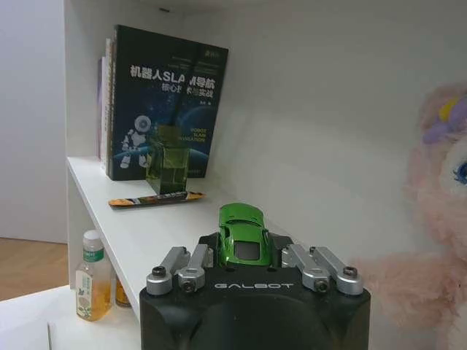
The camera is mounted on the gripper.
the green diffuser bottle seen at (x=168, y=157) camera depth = 18.0 in
